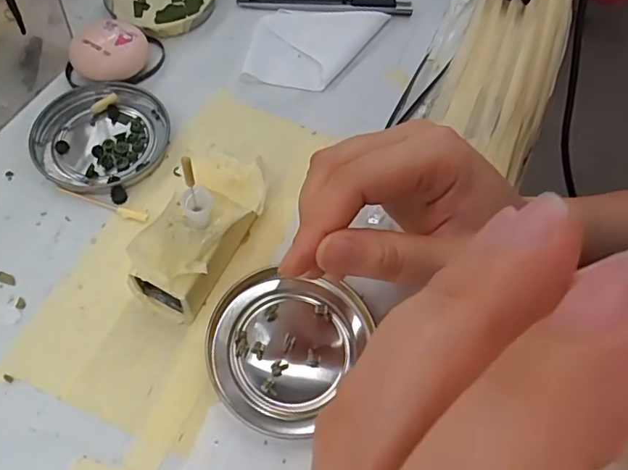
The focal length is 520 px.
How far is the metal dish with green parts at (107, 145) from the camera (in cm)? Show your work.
Edge pixels: (28, 136), (170, 136)
True size ≈ 8.5 cm
Apparent size = 170 − 28 = 142 px
Depth = focal length × true size ÷ apparent size = 520 × 8.5 ÷ 142 = 31.1 cm
